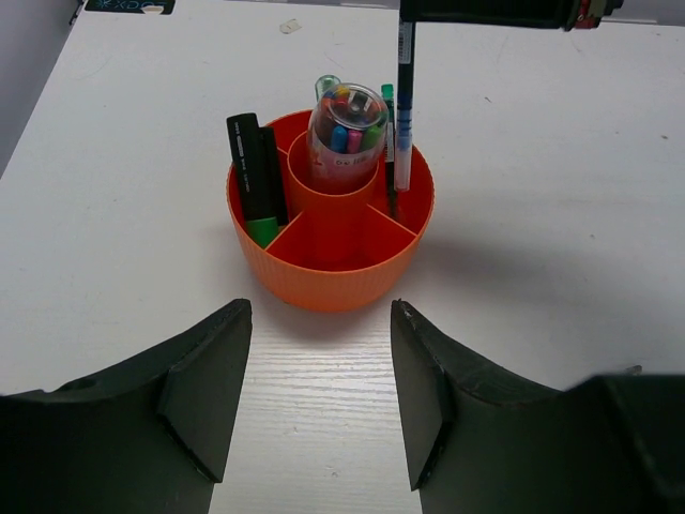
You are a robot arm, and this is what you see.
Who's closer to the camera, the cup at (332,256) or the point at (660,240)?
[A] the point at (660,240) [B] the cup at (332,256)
[B] the cup at (332,256)
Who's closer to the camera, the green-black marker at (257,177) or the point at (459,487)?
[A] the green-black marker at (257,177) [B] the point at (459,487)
[B] the point at (459,487)
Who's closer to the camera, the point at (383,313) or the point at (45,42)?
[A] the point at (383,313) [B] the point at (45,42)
[A] the point at (383,313)
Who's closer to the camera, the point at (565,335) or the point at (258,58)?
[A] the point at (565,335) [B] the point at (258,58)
[A] the point at (565,335)
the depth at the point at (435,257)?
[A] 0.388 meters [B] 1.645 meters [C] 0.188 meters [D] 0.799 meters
[A] 0.388 meters
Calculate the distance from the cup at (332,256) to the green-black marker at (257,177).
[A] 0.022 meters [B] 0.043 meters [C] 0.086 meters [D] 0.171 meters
[C] 0.086 meters
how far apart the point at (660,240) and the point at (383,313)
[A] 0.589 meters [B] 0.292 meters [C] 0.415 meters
[B] 0.292 meters
